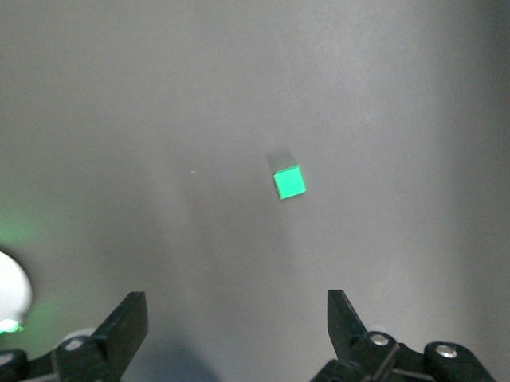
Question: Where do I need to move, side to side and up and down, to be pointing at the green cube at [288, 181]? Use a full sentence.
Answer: You point straight at the green cube at [288, 181] after moving 2.2 inches right and 2.2 inches up.

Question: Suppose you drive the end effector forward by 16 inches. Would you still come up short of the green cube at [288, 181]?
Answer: No.

